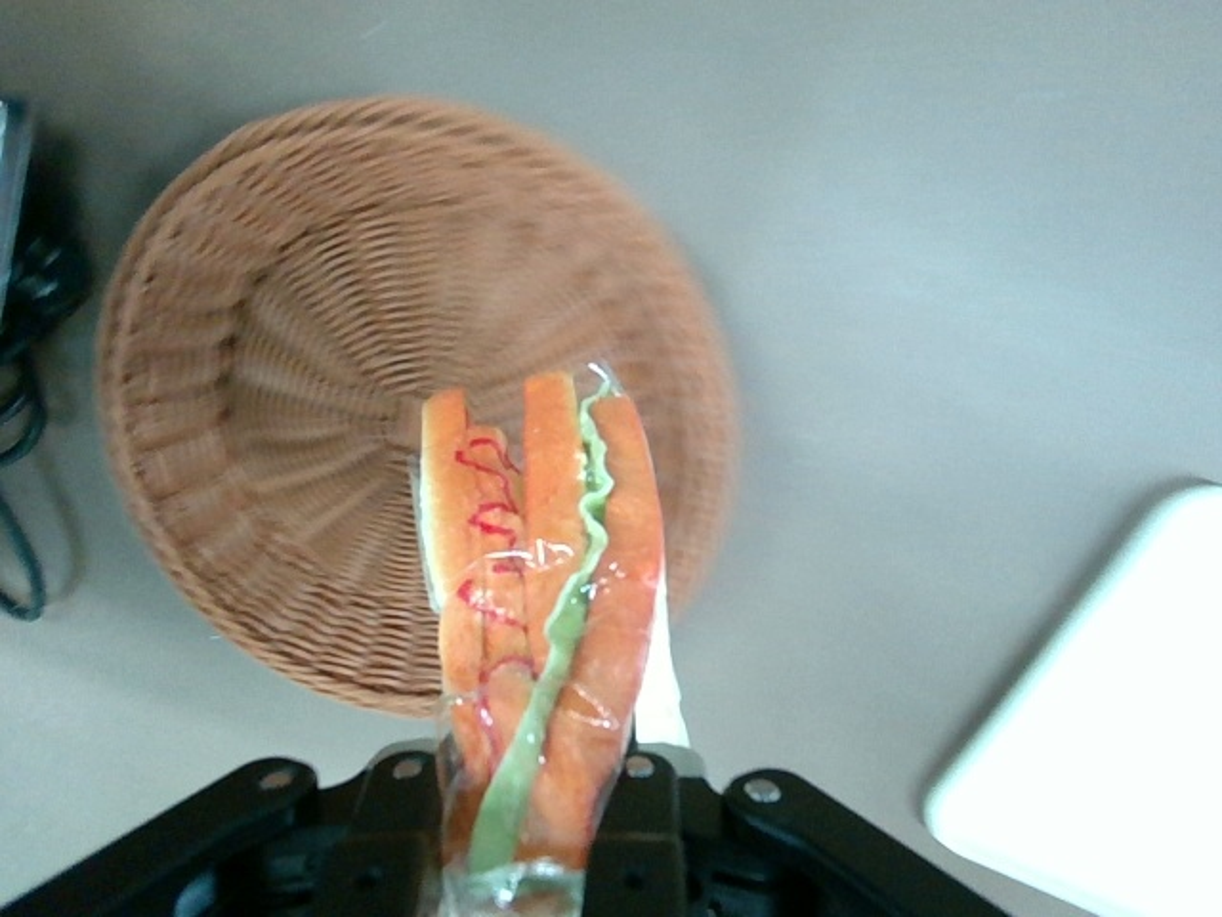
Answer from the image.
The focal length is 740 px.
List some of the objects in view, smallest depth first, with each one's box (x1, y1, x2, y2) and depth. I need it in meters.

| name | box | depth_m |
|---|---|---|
| black power adapter | [0, 97, 92, 621] | 0.351 |
| brown wicker basket | [99, 97, 737, 716] | 0.369 |
| white rectangular board | [926, 483, 1222, 915] | 0.447 |

